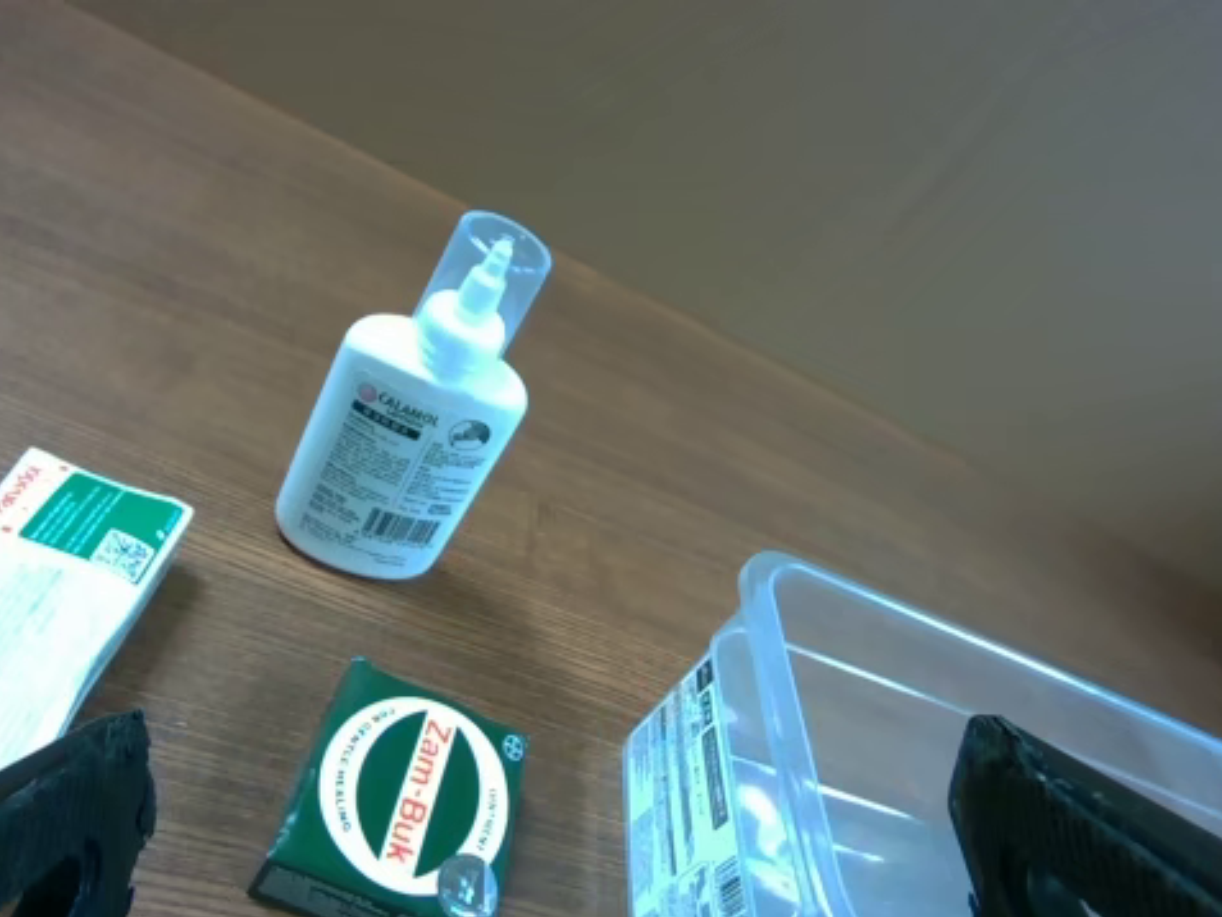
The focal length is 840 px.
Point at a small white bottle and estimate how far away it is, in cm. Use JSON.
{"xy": [421, 405], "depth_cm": 25.9}
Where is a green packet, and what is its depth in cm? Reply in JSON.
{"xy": [411, 779], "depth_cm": 23.4}
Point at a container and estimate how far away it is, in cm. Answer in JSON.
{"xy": [792, 751], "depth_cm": 21.4}
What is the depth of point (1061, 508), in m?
0.752
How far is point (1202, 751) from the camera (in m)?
0.324
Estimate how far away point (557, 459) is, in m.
0.427
